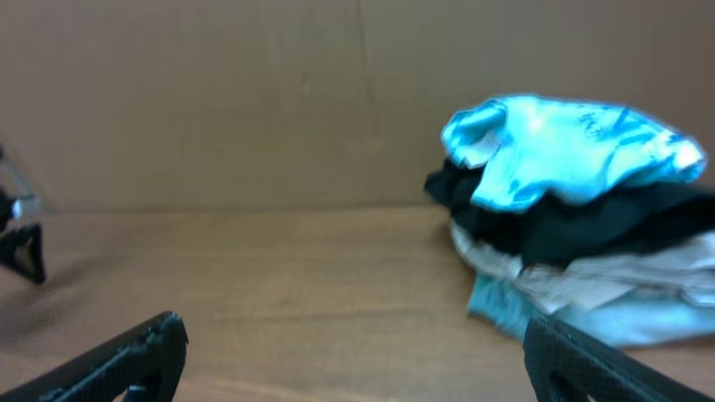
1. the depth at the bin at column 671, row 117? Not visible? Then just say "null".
null
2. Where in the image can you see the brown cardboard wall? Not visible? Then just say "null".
column 279, row 101
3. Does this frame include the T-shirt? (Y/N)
Y.
